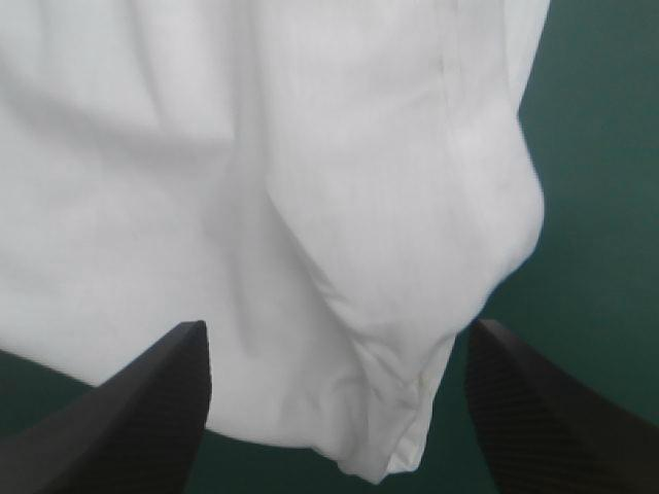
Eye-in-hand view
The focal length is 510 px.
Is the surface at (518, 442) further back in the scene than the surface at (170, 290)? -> no
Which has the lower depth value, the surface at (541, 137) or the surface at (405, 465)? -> the surface at (541, 137)
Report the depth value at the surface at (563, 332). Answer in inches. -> approx. 7.1 in
